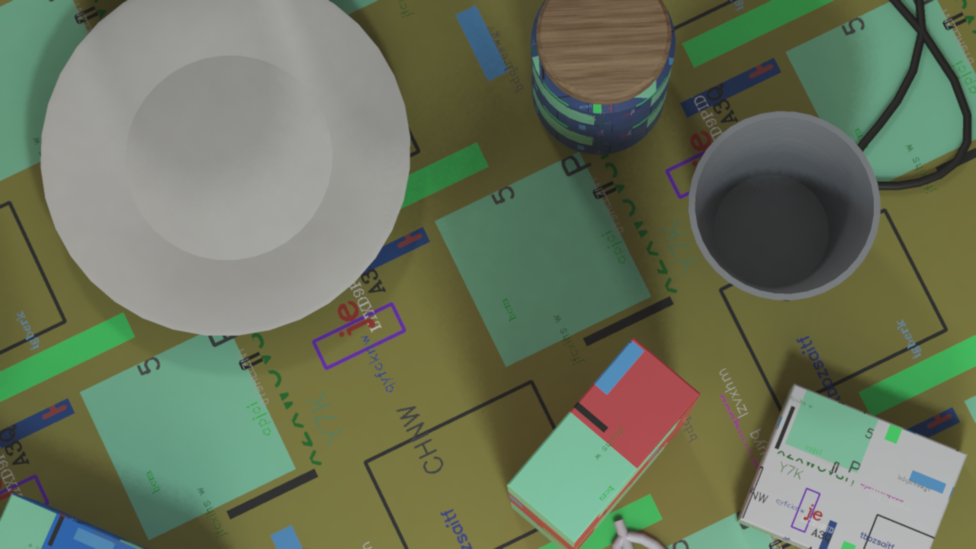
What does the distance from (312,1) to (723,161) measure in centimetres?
22.3

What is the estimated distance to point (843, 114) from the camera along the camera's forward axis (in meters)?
1.413

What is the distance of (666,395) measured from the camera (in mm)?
1215

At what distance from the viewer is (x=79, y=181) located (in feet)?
4.601

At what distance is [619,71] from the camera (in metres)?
1.283

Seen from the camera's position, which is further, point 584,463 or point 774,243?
point 774,243

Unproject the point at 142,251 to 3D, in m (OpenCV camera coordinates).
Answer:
(-0.171, -0.012, 1.401)

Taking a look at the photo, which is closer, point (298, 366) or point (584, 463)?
point (584, 463)

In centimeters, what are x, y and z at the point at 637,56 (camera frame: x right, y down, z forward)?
(6.8, -9.9, 128.4)

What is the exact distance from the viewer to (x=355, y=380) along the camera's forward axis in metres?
1.400

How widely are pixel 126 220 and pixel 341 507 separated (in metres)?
0.178

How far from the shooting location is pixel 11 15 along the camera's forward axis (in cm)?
142.9

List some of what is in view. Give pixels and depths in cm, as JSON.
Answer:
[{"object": "jar", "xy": [601, 71], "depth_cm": 128.3}, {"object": "plate", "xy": [225, 159], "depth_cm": 141.2}]

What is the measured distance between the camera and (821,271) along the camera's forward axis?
1.373 metres

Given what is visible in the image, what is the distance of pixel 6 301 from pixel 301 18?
20.4cm

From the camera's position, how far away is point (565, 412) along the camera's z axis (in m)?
1.395

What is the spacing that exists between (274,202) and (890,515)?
340 mm
